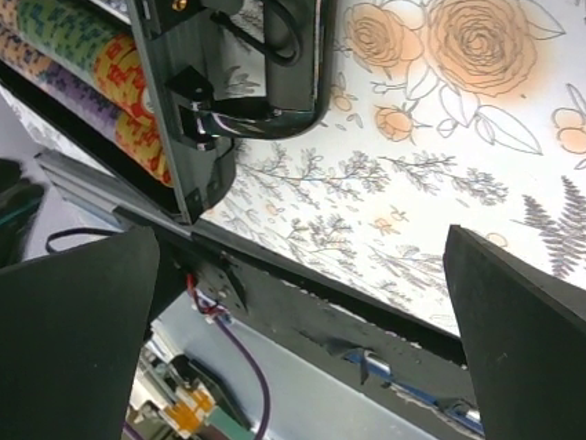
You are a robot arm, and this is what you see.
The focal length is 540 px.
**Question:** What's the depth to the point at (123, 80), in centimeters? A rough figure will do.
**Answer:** About 26 centimeters from the camera.

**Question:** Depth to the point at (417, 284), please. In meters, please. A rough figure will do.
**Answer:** Roughly 0.29 meters from the viewpoint.

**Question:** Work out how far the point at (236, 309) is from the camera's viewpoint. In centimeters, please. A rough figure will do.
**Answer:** Somewhere near 52 centimeters.

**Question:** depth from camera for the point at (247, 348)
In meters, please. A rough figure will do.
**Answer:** Approximately 0.61 meters.

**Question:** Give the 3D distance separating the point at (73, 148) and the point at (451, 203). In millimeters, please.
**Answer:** About 462 millimeters.

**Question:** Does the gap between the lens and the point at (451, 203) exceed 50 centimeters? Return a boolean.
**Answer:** False

